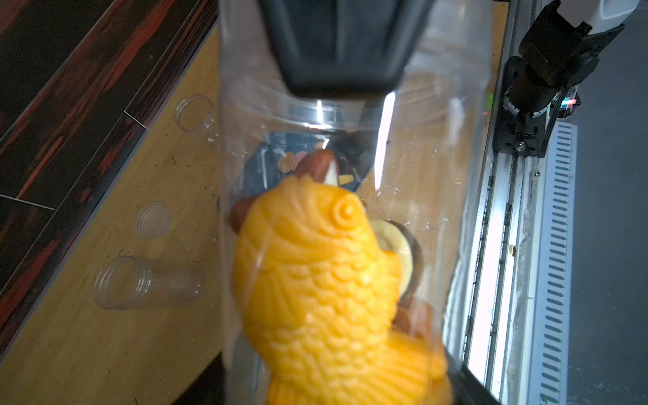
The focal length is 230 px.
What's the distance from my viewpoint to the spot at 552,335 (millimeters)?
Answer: That's 298 millimeters.
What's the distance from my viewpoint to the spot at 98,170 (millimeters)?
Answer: That's 472 millimeters.
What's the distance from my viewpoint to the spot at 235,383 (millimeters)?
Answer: That's 74 millimeters.
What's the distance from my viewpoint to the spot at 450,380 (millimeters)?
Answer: That's 66 millimeters.
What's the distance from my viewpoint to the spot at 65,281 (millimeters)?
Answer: That's 430 millimeters.
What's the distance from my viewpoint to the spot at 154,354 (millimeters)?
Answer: That's 365 millimeters.
